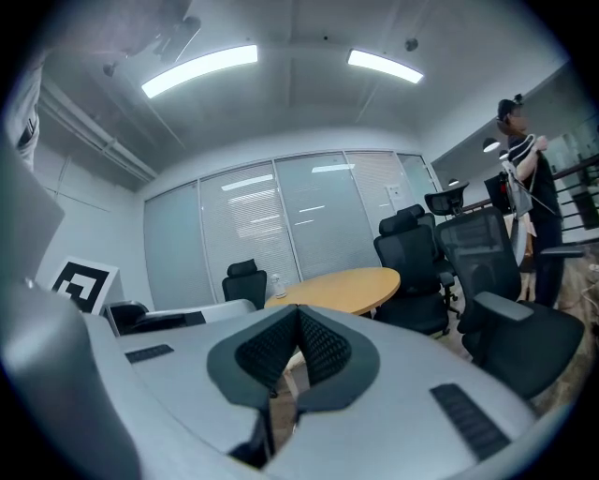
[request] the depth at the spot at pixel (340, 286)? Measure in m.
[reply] It's roughly 0.948 m from the lens.
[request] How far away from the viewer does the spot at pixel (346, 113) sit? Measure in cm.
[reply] 206.3 cm.
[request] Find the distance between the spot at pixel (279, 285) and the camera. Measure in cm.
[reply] About 102.5 cm from the camera.
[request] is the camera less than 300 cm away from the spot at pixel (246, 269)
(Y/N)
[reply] Y.
